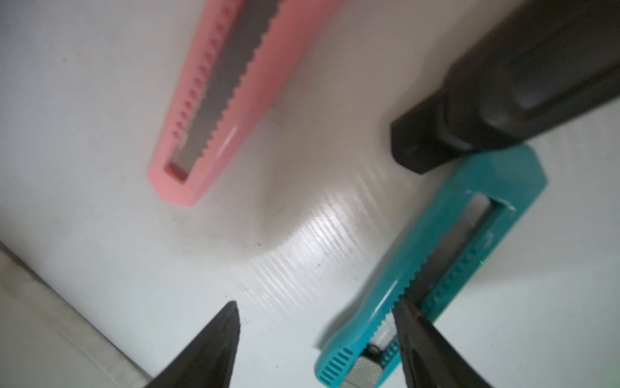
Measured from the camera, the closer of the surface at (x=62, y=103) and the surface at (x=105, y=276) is the surface at (x=62, y=103).
